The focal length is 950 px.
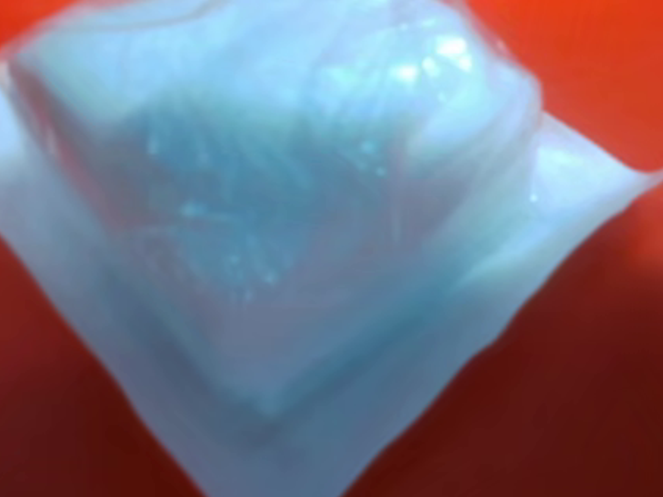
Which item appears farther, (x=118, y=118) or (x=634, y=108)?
(x=634, y=108)

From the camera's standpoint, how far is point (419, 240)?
0.108 m

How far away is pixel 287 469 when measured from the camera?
10.3 centimetres

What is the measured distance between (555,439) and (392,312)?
2.3 centimetres

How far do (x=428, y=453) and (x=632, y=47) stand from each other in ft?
0.245

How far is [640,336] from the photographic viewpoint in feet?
0.380

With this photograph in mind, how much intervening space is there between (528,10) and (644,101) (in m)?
0.026

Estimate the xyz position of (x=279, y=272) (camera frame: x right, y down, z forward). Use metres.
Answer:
(-0.005, 0.002, 0.099)

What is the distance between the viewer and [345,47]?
10.6 cm

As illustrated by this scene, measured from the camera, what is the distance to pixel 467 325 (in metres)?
0.112

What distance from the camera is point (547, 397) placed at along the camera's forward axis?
112 millimetres

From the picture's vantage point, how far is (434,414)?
0.111 metres

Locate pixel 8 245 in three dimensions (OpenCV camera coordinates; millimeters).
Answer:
(-42, 0, 124)

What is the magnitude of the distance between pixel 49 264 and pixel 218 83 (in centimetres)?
3.6

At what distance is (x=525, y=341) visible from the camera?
11.6 cm

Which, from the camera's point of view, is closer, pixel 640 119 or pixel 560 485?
pixel 560 485

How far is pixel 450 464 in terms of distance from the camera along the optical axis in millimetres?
107

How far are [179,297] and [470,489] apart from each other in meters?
0.038

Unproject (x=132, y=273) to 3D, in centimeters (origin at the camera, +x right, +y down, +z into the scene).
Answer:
(-2.3, 0.3, 11.0)
